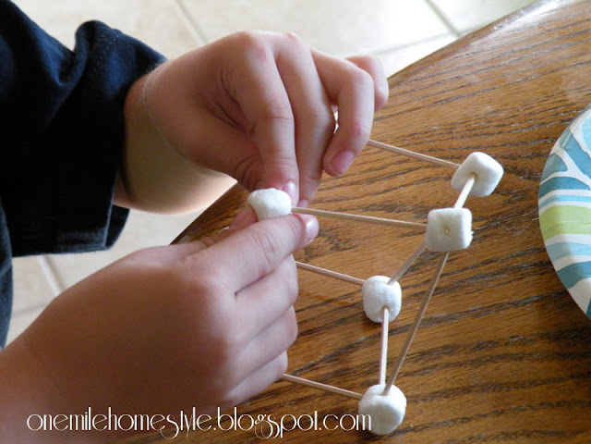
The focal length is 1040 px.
Tell me if the white marshmallow at (383, 408) would slide into a 1.2 inches opening without touching the sides. True or false?
Answer: True.
